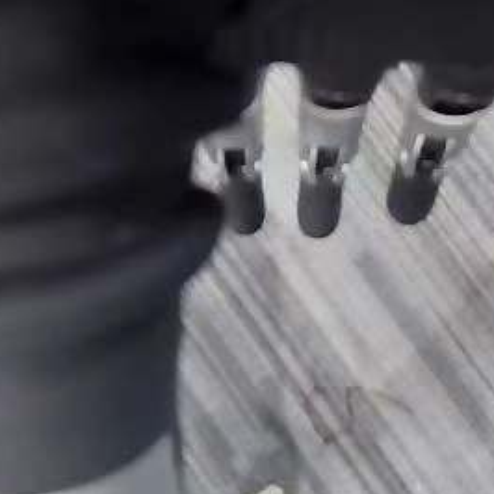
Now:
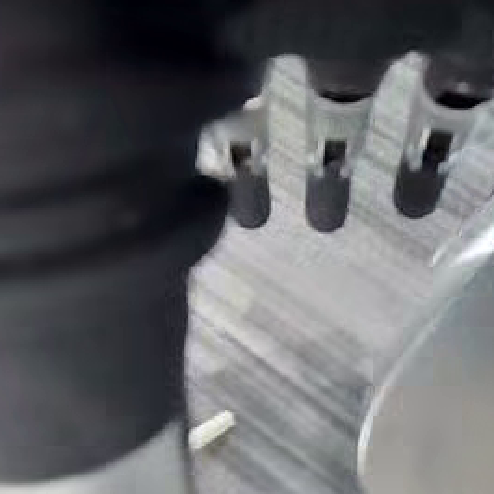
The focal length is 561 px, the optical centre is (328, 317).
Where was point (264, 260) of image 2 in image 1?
hidden
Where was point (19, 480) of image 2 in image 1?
on the gripper
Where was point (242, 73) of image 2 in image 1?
on the gripper
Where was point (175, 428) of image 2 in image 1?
on the gripper
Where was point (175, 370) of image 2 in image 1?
on the gripper
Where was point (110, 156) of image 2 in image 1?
on the gripper
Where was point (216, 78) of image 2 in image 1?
on the gripper
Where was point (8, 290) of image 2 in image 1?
on the gripper
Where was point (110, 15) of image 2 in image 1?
on the gripper
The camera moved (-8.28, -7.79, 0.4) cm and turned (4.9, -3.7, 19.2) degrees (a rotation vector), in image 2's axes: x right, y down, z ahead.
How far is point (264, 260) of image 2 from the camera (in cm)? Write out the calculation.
Same point in image 1: hidden, so can't triangulate
Depth by eye ~ 68.5 cm
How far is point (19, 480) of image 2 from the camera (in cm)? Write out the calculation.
Same point in image 1: it moves with the camera, so can't triangulate
Depth by eye ~ 6.0 cm
